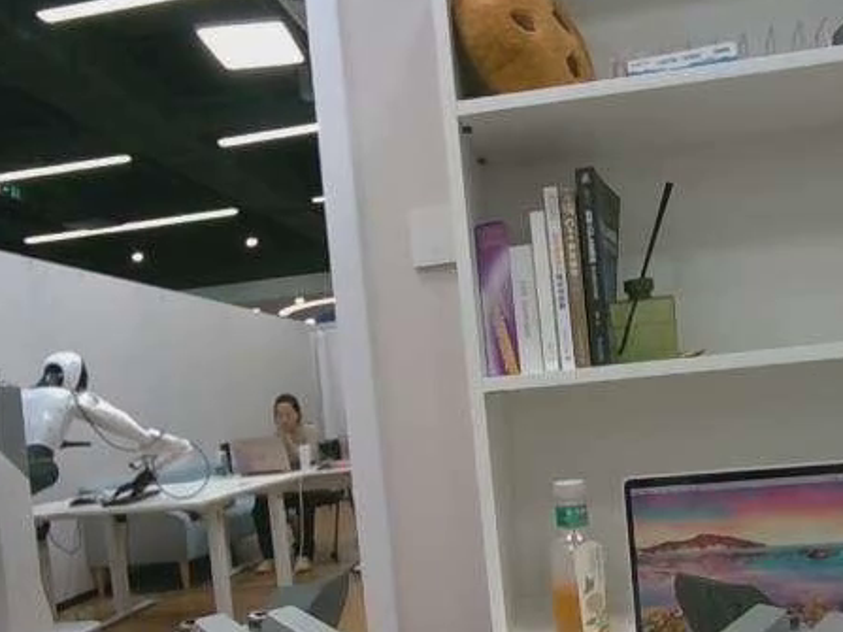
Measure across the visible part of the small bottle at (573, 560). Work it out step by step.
Actual size ≈ 6.7 cm
Edges: (550, 562), (603, 559)
Apparent size = √((603 - 550)² + (562 - 559)²) = 53 px
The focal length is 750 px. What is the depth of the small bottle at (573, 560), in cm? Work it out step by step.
Depth = focal length × actual size / apparent size = 750 × 6.7 / 53 = 94.8 cm
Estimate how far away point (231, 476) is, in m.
4.640
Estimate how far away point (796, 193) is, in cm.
109.4
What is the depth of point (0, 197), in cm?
701.1
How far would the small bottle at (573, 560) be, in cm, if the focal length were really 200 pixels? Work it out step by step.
Depth = focal length × actual size / apparent size = 200 × 6.7 / 53 = 25.3 cm
